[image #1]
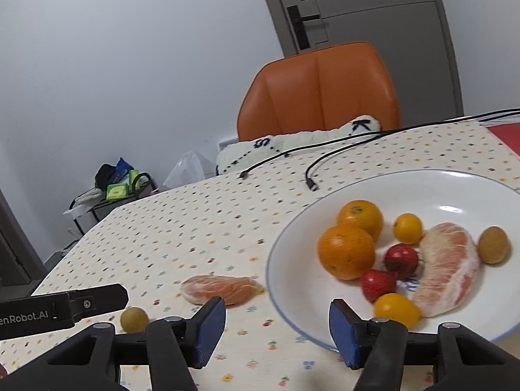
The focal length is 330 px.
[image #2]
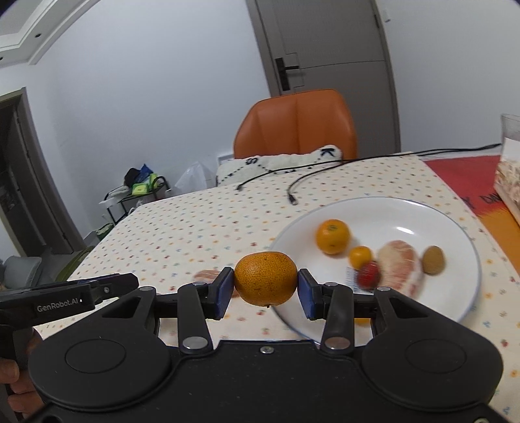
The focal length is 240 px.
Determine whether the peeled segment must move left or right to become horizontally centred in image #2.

Left.

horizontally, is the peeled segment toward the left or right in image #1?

Right.

